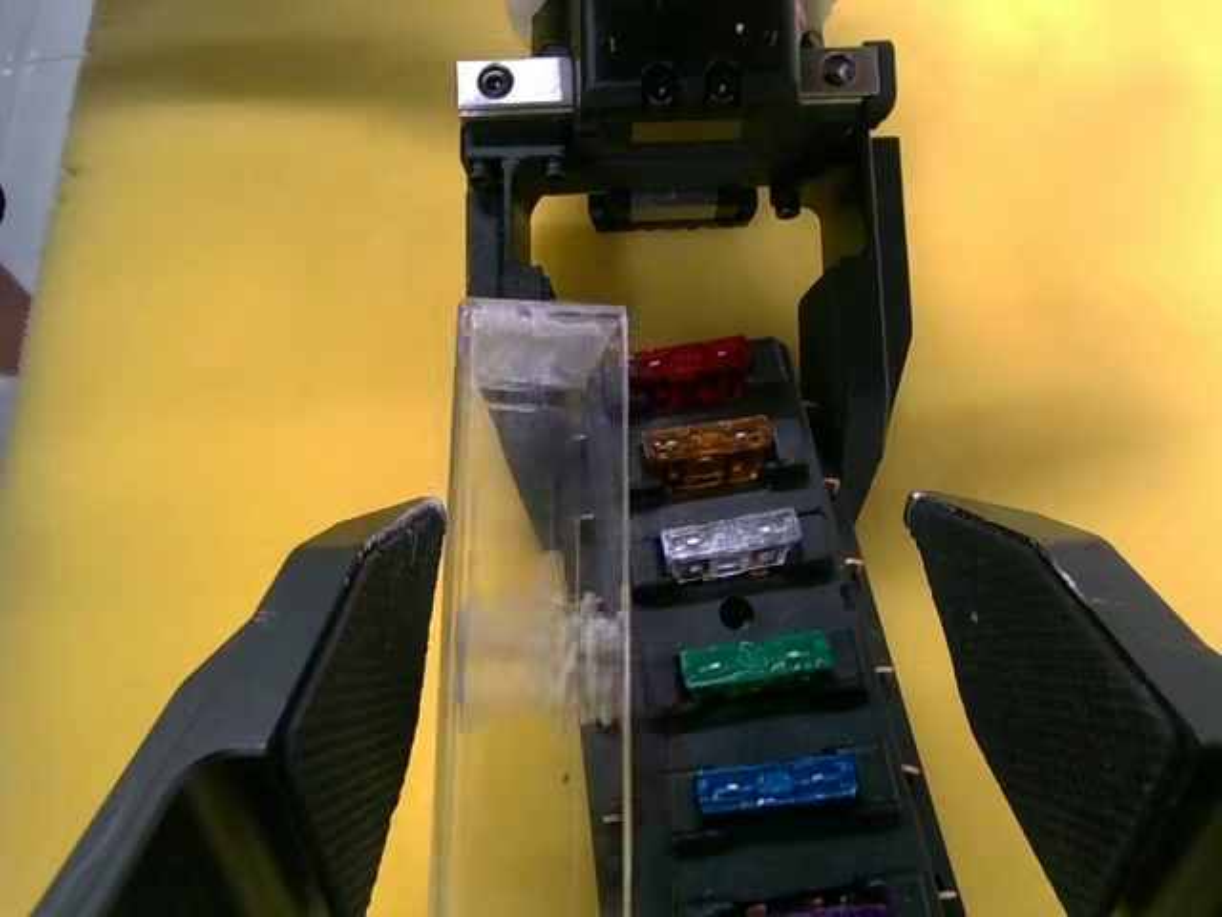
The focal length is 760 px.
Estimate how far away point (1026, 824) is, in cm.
8.0
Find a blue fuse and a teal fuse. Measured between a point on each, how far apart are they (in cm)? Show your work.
Blue fuse: at (825, 778), depth ≈ 9.5 cm
Teal fuse: at (732, 669), depth ≈ 10.3 cm
Gap in the image plane ≈ 1.6 cm
Depth gap = 10.3 − 9.5 = 0.8 cm
Total distance = √(gap in the image plane² + depth gap²) = √(1.6² + 0.8²) = 1.8 cm
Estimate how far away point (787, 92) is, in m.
0.119
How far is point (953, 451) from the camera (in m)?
0.148
